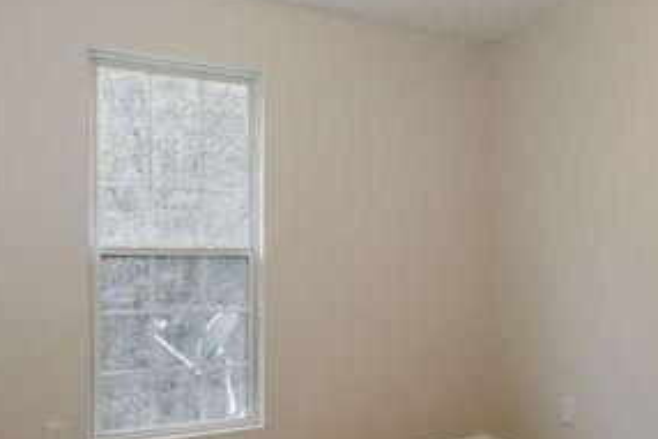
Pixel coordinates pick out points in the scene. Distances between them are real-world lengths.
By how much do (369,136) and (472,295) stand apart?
3.64 ft

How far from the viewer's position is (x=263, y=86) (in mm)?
3661

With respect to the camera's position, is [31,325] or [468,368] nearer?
[31,325]

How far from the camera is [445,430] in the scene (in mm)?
3878

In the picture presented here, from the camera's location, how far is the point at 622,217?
9.88 feet

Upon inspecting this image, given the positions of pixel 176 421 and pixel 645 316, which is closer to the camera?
pixel 645 316

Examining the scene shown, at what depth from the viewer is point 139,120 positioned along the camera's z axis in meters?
3.53

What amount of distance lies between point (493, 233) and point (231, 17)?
1823 millimetres

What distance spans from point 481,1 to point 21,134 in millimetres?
2184

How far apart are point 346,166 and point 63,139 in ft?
4.32

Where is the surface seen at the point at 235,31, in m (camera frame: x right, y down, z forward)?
(-0.42, -0.91, 3.61)

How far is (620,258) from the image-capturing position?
3.01 m

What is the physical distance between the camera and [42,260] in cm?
327

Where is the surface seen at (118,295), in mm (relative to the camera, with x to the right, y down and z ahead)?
(-940, 367, 3429)

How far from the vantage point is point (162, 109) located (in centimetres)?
357

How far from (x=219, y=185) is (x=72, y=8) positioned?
0.97 m

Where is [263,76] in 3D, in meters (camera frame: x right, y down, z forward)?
(-0.29, -0.71, 3.66)

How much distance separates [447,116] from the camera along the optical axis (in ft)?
13.2

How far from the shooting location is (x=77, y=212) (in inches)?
131

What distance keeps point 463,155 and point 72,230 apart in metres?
2.09
